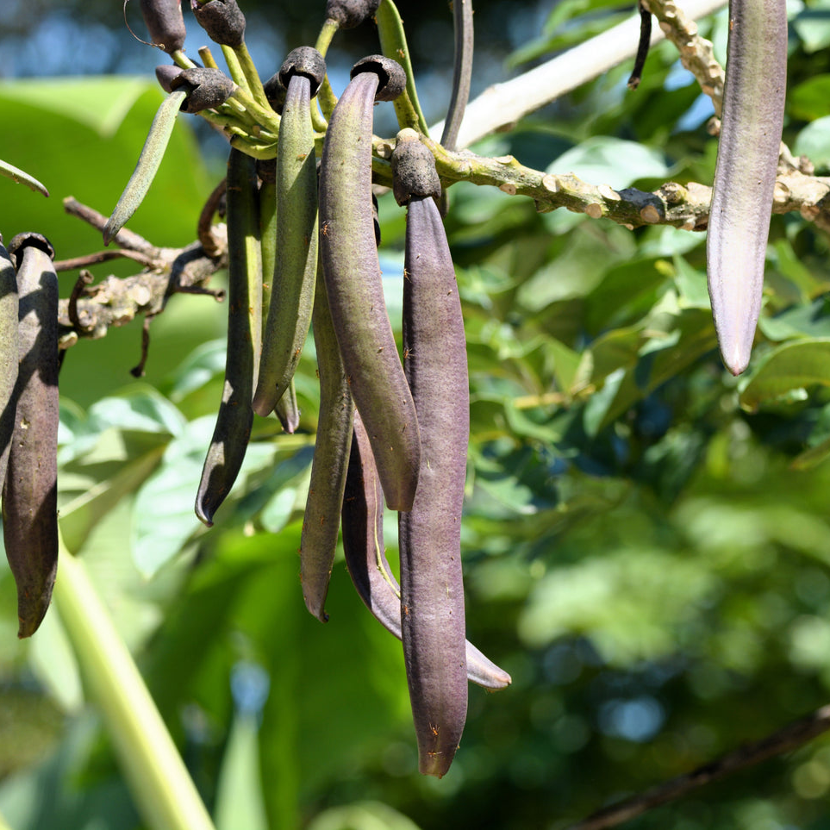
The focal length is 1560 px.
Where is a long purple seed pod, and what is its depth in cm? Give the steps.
Position in the image: (438, 469)
Endpoints: (408, 130), (438, 773)
Size in pixels = √((438 - 408)² + (773 - 130)²) = 644 px
Real size ≈ 15.1 cm
Distance = focal length × real size / size in pixels = 1560 × 15.1 / 644 = 36.6 cm
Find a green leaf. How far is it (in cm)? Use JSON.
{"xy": [801, 371], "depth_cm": 66.2}
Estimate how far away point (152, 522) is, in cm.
67.8
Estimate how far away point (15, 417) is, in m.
0.39
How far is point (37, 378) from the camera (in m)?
0.40
